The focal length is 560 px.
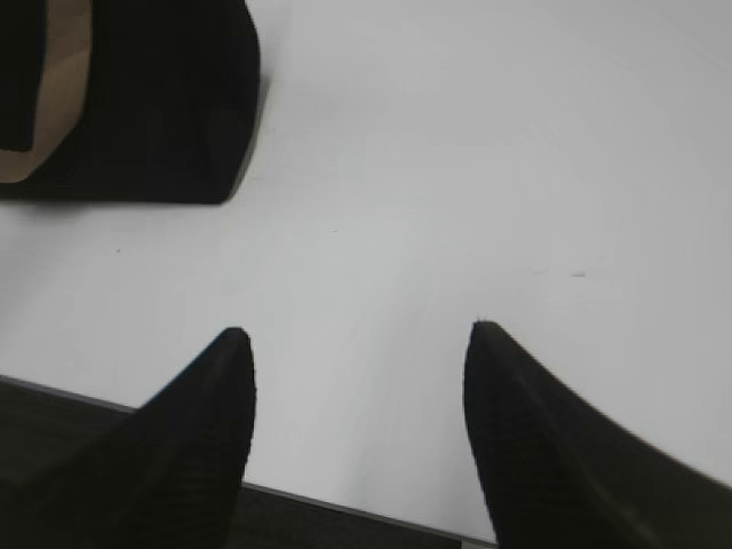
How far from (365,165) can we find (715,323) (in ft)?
0.853

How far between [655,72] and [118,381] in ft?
1.611

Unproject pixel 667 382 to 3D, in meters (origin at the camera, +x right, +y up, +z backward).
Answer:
(0.178, -0.077, -0.336)

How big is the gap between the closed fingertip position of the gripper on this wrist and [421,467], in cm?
20.9

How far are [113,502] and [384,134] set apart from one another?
41.1cm

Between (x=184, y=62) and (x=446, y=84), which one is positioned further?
(x=446, y=84)

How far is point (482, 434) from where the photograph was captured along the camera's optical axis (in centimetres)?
10.9

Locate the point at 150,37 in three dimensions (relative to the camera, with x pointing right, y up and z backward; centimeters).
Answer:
(-12.0, 11.9, -31.2)

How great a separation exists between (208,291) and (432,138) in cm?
21.1

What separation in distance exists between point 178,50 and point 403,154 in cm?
18.5

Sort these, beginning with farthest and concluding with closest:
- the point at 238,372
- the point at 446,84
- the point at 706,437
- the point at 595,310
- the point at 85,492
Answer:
the point at 446,84 → the point at 595,310 → the point at 706,437 → the point at 238,372 → the point at 85,492

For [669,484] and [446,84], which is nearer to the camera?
[669,484]

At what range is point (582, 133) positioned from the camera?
455 mm

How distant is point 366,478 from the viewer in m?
0.304

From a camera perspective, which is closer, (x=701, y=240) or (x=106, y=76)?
(x=106, y=76)

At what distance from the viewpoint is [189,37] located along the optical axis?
315mm

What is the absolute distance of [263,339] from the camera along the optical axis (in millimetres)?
350

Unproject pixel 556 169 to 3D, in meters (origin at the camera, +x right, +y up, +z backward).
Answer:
(0.144, 0.064, -0.432)

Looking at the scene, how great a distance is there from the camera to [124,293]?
36.8 cm

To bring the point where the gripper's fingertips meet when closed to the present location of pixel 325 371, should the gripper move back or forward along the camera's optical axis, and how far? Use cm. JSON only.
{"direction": "forward", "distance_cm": 21.7}

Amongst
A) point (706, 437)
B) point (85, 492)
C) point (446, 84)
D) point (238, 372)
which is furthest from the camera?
point (446, 84)

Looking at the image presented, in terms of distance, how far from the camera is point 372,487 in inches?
11.85

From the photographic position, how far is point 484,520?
0.960 ft

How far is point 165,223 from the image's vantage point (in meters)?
0.400

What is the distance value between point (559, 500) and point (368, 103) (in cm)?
43.2

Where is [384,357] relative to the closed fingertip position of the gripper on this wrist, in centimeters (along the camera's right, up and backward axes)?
(1.1, -3.8, -22.2)

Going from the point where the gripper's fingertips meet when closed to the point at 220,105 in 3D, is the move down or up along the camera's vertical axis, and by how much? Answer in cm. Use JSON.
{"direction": "up", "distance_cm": 12.0}
